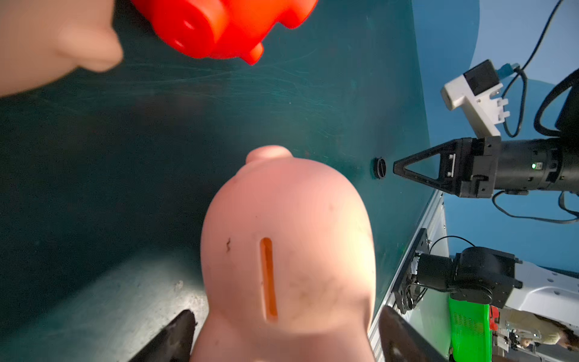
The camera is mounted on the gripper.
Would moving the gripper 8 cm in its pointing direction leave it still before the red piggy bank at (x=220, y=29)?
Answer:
no
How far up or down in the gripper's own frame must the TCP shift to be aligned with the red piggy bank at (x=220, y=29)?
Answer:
up by 10.7 cm
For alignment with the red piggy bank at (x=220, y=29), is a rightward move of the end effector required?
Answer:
no
